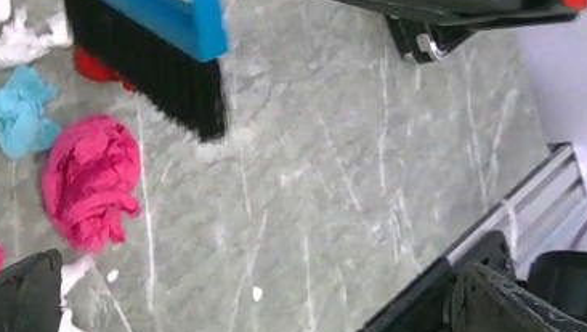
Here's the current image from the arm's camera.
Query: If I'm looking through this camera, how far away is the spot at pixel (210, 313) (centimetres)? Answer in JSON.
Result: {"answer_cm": 42.9}
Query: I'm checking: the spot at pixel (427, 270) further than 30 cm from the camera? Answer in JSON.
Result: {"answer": true}
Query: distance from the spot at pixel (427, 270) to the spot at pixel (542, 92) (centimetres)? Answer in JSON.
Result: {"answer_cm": 30.2}
